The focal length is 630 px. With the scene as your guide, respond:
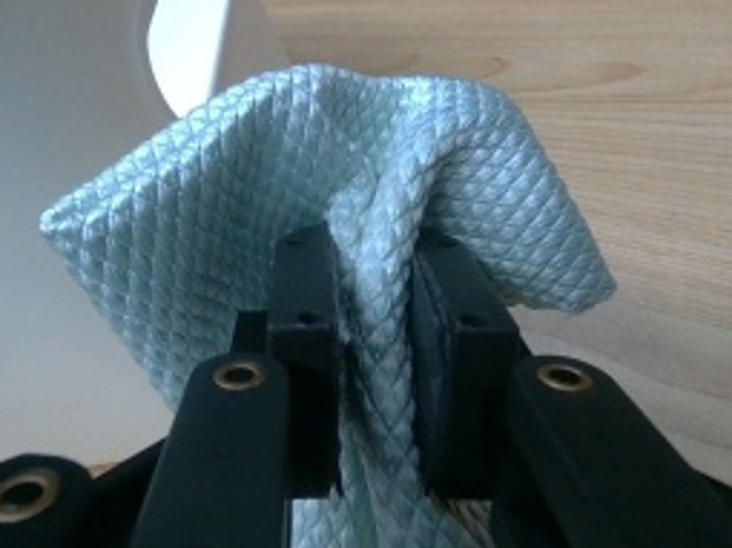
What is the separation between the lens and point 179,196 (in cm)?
8.7

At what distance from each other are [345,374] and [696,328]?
0.12 meters

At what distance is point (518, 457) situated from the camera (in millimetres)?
76

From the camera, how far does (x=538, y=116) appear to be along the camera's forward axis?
23.4cm

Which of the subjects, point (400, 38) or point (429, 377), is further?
point (400, 38)

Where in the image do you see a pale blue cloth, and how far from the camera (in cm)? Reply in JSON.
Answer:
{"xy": [343, 216], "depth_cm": 10.2}

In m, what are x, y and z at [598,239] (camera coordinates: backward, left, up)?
(-0.197, -0.070, 0.011)

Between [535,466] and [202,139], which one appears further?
[202,139]

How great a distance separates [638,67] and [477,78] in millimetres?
58

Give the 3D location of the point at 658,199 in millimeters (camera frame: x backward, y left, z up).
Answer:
(-198, -88, 23)

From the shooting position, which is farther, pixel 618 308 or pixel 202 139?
pixel 618 308

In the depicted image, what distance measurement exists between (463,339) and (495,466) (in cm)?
1.8

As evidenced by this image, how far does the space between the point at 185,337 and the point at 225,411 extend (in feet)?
0.11

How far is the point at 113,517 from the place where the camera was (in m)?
0.06

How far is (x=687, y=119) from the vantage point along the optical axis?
21.0 cm

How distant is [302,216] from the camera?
4.02 inches

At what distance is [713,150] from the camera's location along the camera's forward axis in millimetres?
201

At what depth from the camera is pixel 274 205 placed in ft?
0.32
